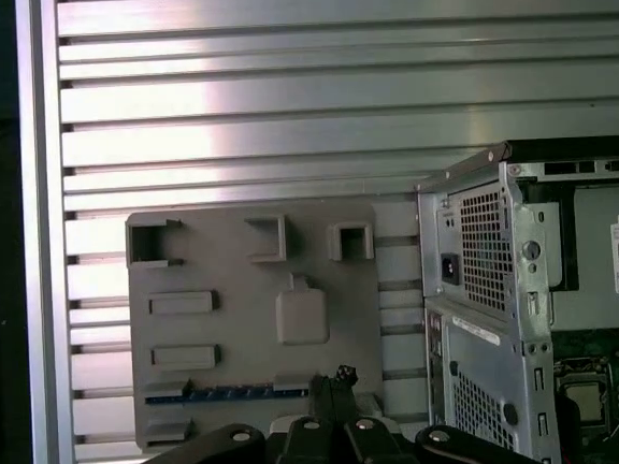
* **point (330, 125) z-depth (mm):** 386
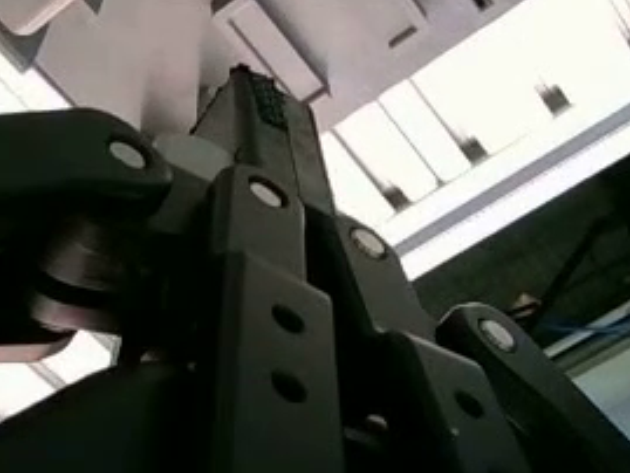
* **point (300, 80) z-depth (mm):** 373
